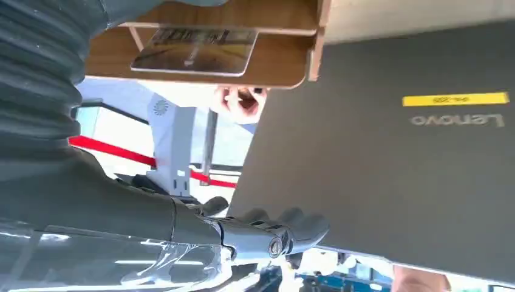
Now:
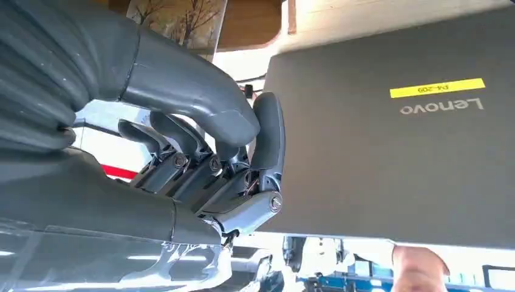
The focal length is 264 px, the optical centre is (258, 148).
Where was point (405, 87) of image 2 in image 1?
[421, 96]
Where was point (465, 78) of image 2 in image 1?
[487, 92]
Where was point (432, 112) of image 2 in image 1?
[446, 126]
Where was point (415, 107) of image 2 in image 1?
[427, 119]
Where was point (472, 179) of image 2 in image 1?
[481, 202]
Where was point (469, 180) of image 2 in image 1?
[477, 203]
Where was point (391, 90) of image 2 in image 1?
[404, 98]
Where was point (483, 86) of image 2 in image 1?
[506, 101]
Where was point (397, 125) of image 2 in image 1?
[406, 135]
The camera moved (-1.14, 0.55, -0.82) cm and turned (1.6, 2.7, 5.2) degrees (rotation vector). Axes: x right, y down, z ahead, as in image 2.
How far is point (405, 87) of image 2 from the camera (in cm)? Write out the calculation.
In image 1: (421, 96)
Lens distortion: small
Without the rotation = (421, 96) rotated by (-1.6, -2.7, -5.2) degrees = (399, 91)
Shift in x = 399 - 405 = -6 px, too small to triangulate
Estimated depth ~ 25.9 cm
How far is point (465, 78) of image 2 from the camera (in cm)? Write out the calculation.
In image 1: (487, 92)
Lens distortion: small
Without the rotation = (487, 92) rotated by (-1.6, -2.7, -5.2) degrees = (459, 83)
Shift in x = 459 - 465 = -6 px, too small to triangulate
Estimated depth ~ 24.1 cm
